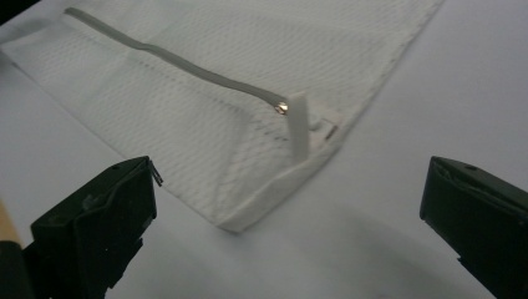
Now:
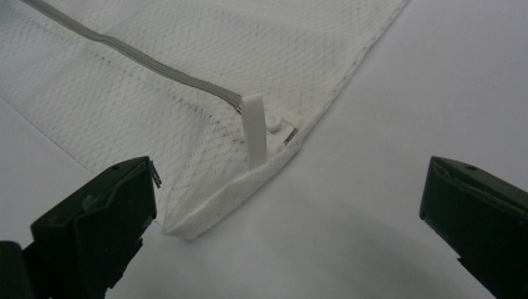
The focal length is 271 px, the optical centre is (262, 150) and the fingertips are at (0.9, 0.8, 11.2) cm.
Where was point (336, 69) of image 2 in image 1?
[373, 67]
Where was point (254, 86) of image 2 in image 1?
[292, 86]
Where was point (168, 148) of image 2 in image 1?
[212, 147]
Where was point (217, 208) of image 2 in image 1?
[262, 203]
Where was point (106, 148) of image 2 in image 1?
[153, 148]
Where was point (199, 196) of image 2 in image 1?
[246, 190]
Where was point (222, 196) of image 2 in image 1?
[267, 191]
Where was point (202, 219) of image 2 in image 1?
[249, 213]
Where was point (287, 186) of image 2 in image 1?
[328, 182]
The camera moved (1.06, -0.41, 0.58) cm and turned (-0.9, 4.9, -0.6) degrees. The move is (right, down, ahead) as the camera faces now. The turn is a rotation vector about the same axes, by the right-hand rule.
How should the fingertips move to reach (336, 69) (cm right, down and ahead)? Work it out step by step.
Same point in image 1: (373, 67)
Lens distortion: small, but the point shifts too little to triangulate reliably
Estimated depth ~ 18.2 cm
Right of the camera = (x - centre x) * depth / focal length = (336 - 262) * 18.2 / 271 = 5.0 cm
Down from the camera = (y - centre y) * depth / focal length = (69 - 150) * 18.2 / 271 = -5.4 cm
From the fingertips = (right, down, depth) - fingertips = (5.0, -5.4, 18.2) - (0.9, 0.8, 11.2) = (4.1, -6.2, 7.0) cm
Would closing now pinch that exact spot? no
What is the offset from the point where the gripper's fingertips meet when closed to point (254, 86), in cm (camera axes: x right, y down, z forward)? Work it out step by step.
Same point in image 1: (292, 86)
Lens distortion: small
Corrected for the turn = (292, 86) rotated by (0.9, -4.9, 0.6) degrees = (269, 82)
Shift in x = 269 - 254 = 15 px
Pixels from centre = 269 - 262 = 7 px
Depth = (focal length * move right - pixels from centre * move ahead) / shift = (271 * 1.06 - 7 * 0.58) / 15 = (287.26 - 4.06) / 15 = 283.2 / 15 = 18.9 cm
Right of the camera = (x - centre x) * depth / focal length = (254 - 262) * 18.9 / 271 = -0.6 cm
Down from the camera = (y - centre y) * depth / focal length = (86 - 150) * 18.9 / 271 = -4.5 cm
From the fingertips = (right, down, depth) - fingertips = (-0.6, -4.5, 18.9) - (0.9, 0.8, 11.2) = (-1.5, -5.3, 7.7) cm
Would closing now pinch that exact spot? no
